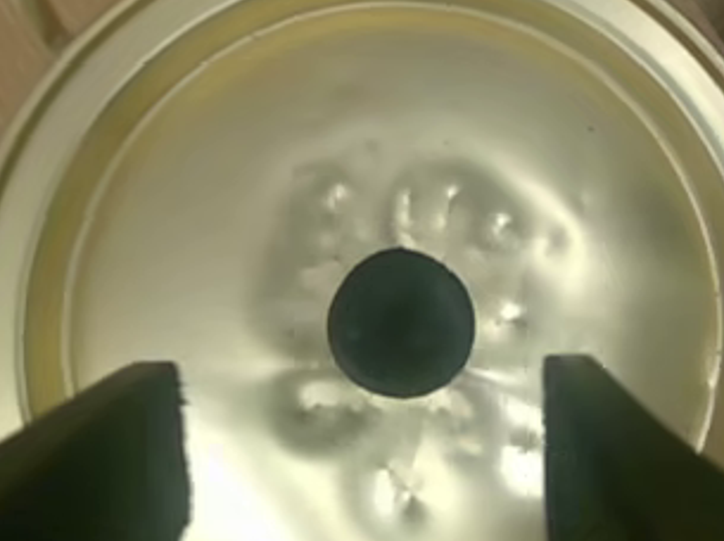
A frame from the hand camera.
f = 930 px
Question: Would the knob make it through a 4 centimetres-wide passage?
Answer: Yes.

